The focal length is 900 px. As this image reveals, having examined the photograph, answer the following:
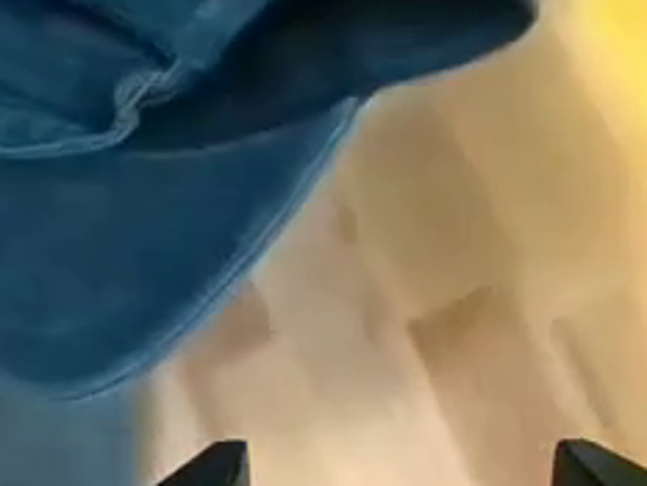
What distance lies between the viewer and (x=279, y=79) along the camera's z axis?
0.723ft

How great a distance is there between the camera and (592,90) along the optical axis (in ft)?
1.033

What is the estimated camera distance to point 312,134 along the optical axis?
0.727 ft

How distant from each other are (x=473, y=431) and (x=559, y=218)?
0.078m

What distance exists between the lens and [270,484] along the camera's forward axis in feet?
1.035

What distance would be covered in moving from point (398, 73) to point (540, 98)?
12.1cm

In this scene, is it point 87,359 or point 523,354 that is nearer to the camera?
point 87,359

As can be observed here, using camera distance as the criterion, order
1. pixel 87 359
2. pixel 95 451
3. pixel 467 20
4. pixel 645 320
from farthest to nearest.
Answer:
pixel 95 451
pixel 645 320
pixel 87 359
pixel 467 20

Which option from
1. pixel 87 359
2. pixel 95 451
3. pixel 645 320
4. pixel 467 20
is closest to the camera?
pixel 467 20

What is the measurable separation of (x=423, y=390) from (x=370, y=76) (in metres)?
0.129

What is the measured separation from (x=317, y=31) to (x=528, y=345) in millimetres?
136

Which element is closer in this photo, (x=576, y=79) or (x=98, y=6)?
(x=98, y=6)

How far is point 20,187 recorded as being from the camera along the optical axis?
0.778ft

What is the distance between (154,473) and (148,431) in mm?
16

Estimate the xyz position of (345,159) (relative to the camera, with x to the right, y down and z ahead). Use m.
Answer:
(0.008, -0.031, 0.342)

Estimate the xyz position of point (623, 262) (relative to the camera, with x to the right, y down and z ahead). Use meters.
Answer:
(0.098, 0.007, 0.295)

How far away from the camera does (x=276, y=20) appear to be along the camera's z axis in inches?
8.49

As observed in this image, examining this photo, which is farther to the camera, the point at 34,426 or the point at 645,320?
the point at 34,426

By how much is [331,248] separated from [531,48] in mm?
101

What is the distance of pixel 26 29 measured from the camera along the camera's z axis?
0.224 m

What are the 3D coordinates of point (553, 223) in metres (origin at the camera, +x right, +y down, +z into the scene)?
(0.078, -0.006, 0.307)

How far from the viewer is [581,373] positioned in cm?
29.0

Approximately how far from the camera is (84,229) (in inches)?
9.39
